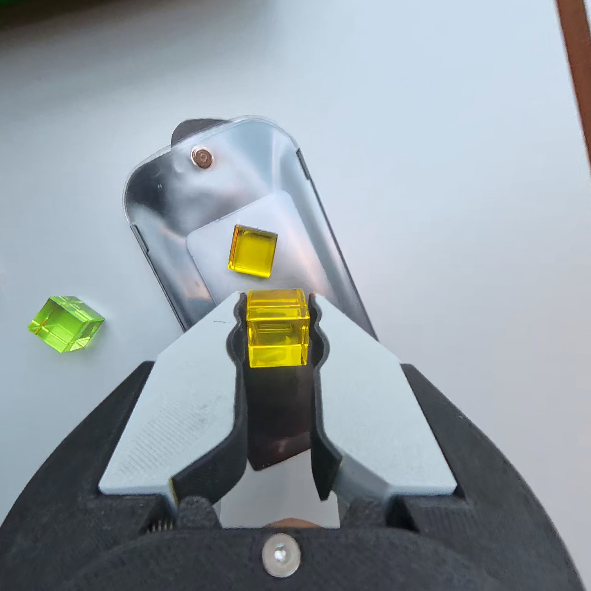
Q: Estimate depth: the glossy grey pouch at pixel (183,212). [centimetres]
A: Maybe 20.4 centimetres.
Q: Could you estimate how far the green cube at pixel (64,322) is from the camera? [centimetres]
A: About 18.7 centimetres from the camera.
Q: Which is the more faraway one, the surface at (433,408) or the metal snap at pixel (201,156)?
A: My answer is the metal snap at pixel (201,156).
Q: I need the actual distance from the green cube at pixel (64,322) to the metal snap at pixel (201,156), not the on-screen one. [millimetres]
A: It's about 126 millimetres.
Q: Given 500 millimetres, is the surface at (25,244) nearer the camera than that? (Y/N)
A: Y
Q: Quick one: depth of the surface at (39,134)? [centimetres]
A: I'd estimate 20.6 centimetres.
